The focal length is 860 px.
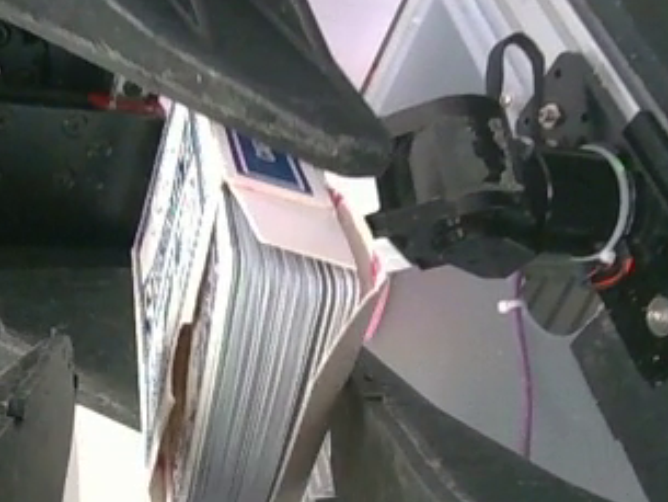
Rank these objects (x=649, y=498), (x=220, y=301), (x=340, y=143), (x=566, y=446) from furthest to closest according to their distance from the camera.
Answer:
(x=566, y=446), (x=649, y=498), (x=340, y=143), (x=220, y=301)

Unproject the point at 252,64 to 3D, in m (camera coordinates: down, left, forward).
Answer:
(-0.032, 0.014, 0.145)

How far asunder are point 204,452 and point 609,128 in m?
0.445

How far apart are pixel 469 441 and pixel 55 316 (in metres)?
0.118

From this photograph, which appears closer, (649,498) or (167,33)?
(167,33)

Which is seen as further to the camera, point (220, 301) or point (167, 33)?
point (167, 33)

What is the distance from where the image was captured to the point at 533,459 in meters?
0.579

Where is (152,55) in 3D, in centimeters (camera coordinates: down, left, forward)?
(-3.3, 3.1, 14.1)

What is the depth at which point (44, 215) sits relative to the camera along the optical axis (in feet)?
0.685

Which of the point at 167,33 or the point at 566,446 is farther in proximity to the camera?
the point at 566,446

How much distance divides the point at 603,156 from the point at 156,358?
1.270ft

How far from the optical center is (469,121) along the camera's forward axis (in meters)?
0.438

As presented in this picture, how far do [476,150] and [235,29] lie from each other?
0.953 ft

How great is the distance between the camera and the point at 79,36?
0.143 m

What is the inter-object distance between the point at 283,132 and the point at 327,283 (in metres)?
0.036

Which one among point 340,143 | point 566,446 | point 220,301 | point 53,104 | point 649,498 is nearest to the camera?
point 220,301

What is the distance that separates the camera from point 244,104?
139 millimetres

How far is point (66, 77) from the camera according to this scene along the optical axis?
203 millimetres

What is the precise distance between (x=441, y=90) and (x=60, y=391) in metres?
0.608

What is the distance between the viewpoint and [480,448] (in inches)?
3.87

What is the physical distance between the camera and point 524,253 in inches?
18.07

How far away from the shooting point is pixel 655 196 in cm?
48.2

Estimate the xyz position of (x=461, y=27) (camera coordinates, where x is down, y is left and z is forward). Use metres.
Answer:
(-0.171, -0.095, 0.675)
